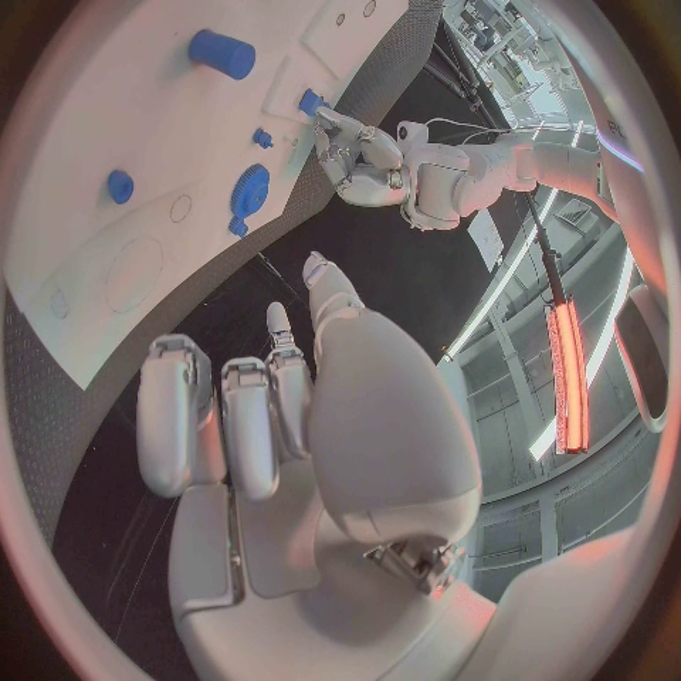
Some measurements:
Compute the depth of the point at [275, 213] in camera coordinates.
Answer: The depth is 353 mm.
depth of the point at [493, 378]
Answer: Looks like 2571 mm.
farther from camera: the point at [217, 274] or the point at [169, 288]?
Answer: My answer is the point at [217, 274].
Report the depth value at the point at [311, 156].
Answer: I'd say 309 mm.
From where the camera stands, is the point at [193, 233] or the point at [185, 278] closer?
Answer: Looks like the point at [193, 233].
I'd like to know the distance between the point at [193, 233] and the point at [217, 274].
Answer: I get 124 mm.
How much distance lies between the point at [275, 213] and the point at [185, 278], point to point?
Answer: Close to 227 mm.
